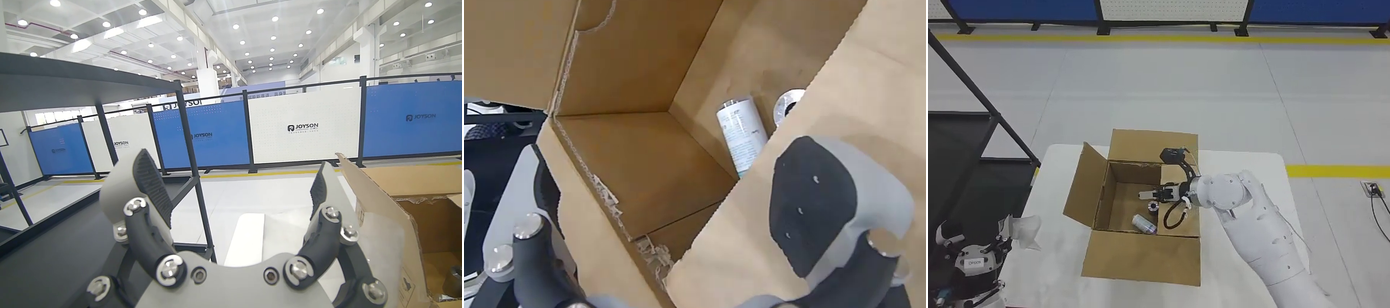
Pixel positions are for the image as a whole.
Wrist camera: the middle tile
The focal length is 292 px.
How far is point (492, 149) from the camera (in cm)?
82.5
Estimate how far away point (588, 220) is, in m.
0.236
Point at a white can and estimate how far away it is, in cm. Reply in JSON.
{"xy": [741, 141], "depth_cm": 27.4}
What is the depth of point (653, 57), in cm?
30.8
